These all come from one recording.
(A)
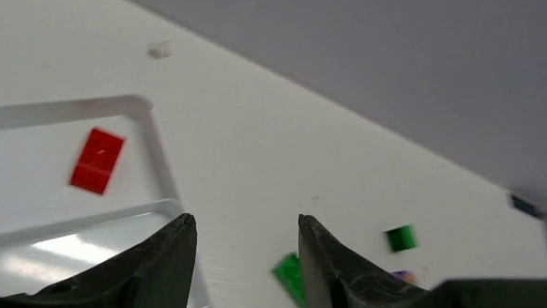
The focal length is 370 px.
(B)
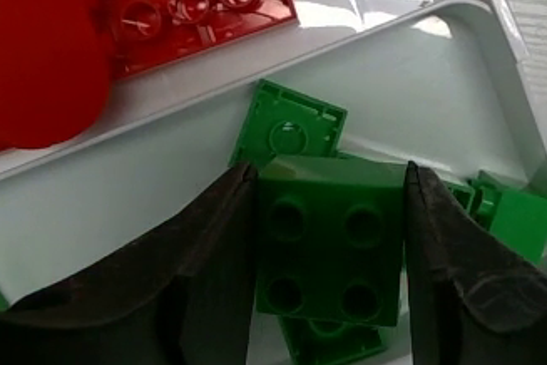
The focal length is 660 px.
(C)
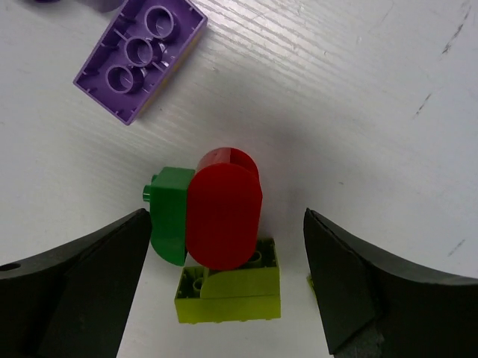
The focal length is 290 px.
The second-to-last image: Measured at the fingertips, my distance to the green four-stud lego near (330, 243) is 18 mm.
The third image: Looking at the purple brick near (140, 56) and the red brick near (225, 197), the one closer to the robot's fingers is the red brick.
